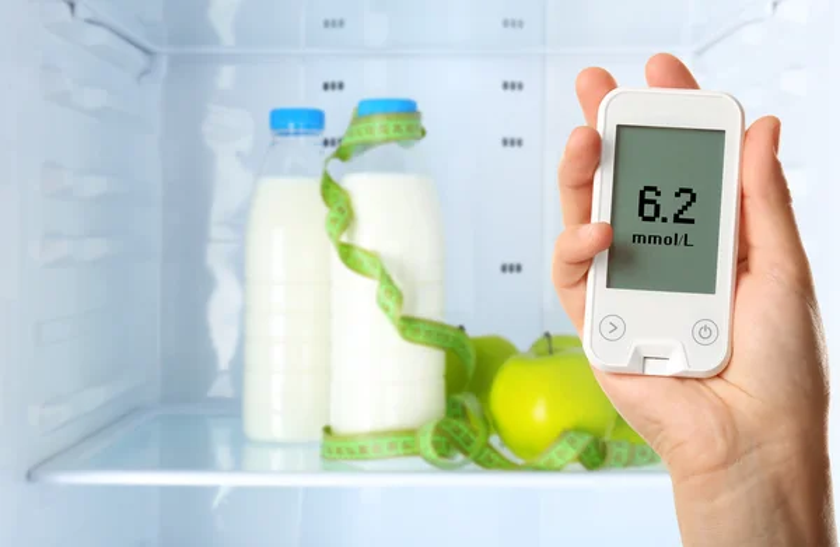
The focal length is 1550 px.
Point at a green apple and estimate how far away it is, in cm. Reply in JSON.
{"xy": [548, 400], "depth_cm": 108.0}
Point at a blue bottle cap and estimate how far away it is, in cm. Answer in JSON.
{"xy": [385, 107], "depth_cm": 111.1}
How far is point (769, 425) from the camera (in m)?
0.872
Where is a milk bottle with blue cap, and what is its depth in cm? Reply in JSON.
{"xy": [287, 288], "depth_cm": 116.4}
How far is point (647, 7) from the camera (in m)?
1.296
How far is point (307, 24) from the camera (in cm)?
129.1
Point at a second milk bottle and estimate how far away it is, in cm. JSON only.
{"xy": [415, 267], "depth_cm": 111.7}
